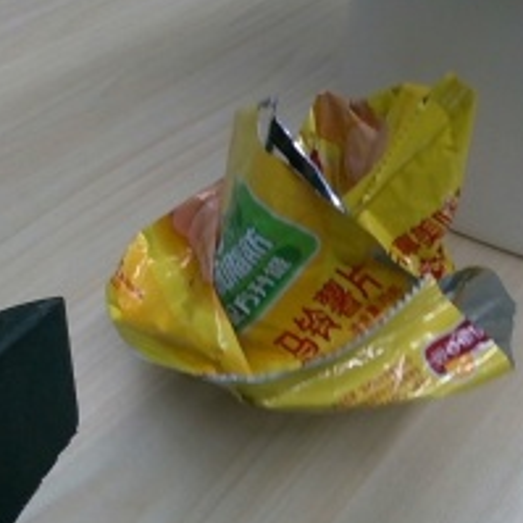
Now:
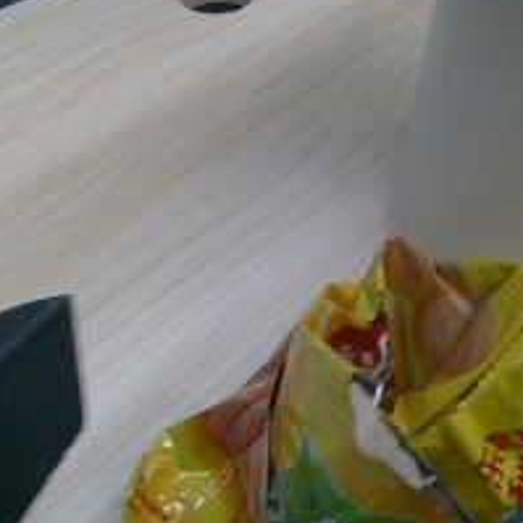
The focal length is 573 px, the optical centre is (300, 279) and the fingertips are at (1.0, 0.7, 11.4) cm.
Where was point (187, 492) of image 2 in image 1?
[156, 271]
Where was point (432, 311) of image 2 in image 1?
[350, 143]
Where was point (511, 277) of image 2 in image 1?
[398, 95]
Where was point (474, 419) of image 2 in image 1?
[378, 220]
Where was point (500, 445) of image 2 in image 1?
[404, 249]
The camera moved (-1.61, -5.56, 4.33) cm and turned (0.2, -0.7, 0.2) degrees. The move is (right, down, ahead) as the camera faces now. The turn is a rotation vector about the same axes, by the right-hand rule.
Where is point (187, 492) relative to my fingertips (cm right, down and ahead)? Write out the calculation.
In image 1: (156, 271)
Lens distortion: small
Without the rotation = (156, 271) rotated by (-0.2, 0.7, -0.2) degrees = (163, 274)
Disparity in y = 274 - 492 = -218 px
Pixels from centre = 274 - 279 = -5 px
Depth = (focal length · move down - pixels from centre · move ahead) / disparity = (573 · (-5.56) - (-5) · 4.33) / (-218) = (-3185.88 - (-21.65)) / (-218) = -3164.23 / (-218) = 14.5 cm
Right of the camera = (x - centre x) · depth / focal length = (187 - 300) · 14.5 / 573 = -2.9 cm
Down from the camera = (y - centre y) · depth / focal length = (492 - 279) · 14.5 / 573 = 5.4 cm
Offset = (right, down, depth) - fingertips = (-2.9, 5.4, 14.5) - (1.0, 0.7, 11.4) = (-3.9, 4.7, 3.1) cm
Would the fingertips close on that exact spot? no
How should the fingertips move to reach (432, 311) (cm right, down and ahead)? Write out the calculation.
In image 1: (350, 143)
Lens distortion: small
Without the rotation = (350, 143) rotated by (-0.2, 0.7, -0.2) degrees = (357, 145)
Disparity in y = 145 - 311 = -166 px
Pixels from centre = 145 - 279 = -134 px
Depth = (focal length · move down - pixels from centre · move ahead) / disparity = (573 · (-5.56) - (-134) · 4.33) / (-166) = (-3185.88 - (-580.22)) / (-166) = -2605.66 / (-166) = 15.7 cm
Right of the camera = (x - centre x) · depth / focal length = (432 - 300) · 15.7 / 573 = 3.6 cm
Down from the camera = (y - centre y) · depth / focal length = (311 - 279) · 15.7 / 573 = 0.9 cm
Offset = (right, down, depth) - fingertips = (3.6, 0.9, 15.7) - (1.0, 0.7, 11.4) = (2.6, 0.2, 4.3) cm
Would the fingertips close on that exact spot? no
